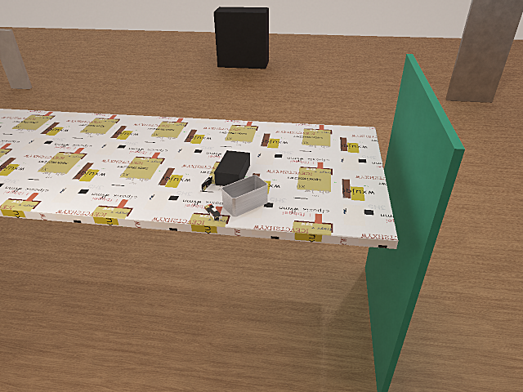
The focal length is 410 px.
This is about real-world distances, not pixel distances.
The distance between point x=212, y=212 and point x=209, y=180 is 14.6 cm.
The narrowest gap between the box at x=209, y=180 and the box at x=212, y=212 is 7.6 cm.
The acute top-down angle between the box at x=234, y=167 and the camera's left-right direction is 78°.
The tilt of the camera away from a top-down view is 54°.
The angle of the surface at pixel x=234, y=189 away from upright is 0°.
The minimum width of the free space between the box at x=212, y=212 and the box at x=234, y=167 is 9.9 cm.
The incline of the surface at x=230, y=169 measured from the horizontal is 1°.
